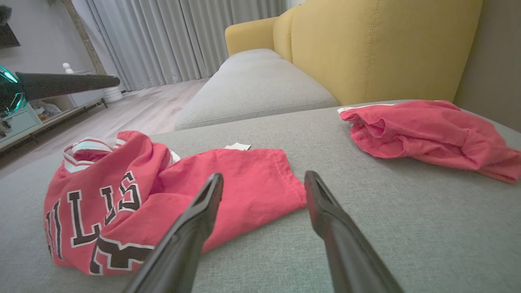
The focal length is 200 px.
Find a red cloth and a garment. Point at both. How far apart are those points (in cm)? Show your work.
Red cloth: pixel (424, 130), depth ≈ 21.9 cm
Garment: pixel (118, 228), depth ≈ 16.4 cm
Offset in the image plane ≈ 31.4 cm
Depth offset = 21.9 - 16.4 = 5.5 cm
Straight-line distance = √(offset in the image plane² + depth offset²) = √(31.4² + 5.5²) = 31.9 cm
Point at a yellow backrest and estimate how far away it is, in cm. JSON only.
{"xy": [382, 49], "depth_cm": 48.8}
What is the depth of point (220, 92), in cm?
73.9
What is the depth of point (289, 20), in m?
1.428
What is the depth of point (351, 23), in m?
0.530
